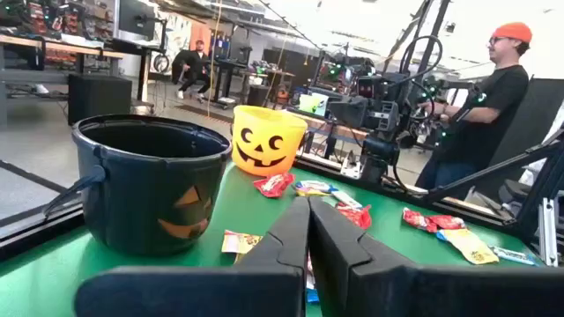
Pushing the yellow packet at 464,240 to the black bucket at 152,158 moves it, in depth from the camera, closer
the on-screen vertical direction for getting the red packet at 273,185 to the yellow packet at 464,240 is down
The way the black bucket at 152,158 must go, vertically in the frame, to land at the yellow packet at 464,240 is down.
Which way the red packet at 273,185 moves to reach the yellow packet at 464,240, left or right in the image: right.
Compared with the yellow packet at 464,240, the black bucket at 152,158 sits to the left in the photo.
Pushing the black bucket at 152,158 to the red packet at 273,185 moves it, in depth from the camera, farther
